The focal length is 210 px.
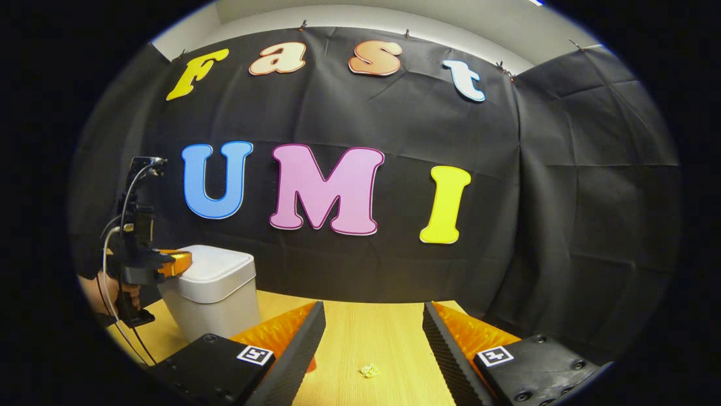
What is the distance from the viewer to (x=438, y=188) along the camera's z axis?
0.678 metres

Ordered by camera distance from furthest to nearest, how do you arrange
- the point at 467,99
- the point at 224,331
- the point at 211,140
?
1. the point at 467,99
2. the point at 211,140
3. the point at 224,331

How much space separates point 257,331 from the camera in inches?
3.32

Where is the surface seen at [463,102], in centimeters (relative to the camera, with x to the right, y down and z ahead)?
(39.7, -45.8, 65.4)

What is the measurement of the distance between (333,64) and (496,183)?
31.99 inches

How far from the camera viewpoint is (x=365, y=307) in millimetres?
684

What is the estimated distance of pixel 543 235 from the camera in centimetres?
56.8

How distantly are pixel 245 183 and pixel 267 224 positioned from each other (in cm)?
17.8

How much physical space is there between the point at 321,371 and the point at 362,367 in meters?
0.104

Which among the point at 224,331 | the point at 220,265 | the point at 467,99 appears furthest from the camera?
the point at 467,99

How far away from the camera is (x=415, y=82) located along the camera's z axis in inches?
24.95

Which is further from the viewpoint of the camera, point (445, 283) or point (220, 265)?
point (445, 283)

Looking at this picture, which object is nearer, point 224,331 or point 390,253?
point 224,331

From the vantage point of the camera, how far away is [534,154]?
0.634 metres

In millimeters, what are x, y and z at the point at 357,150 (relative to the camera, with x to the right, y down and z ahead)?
(-11, -188, 635)

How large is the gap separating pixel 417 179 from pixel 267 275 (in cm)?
66.4

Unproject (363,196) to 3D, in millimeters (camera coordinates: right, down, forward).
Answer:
(10, -22, 654)

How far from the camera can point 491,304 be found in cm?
74.4

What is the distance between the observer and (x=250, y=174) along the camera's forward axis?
0.620 m

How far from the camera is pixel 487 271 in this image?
73.8 centimetres

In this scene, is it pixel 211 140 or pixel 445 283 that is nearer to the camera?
pixel 211 140

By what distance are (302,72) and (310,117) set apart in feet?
0.750

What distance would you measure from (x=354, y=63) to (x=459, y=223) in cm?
78.7
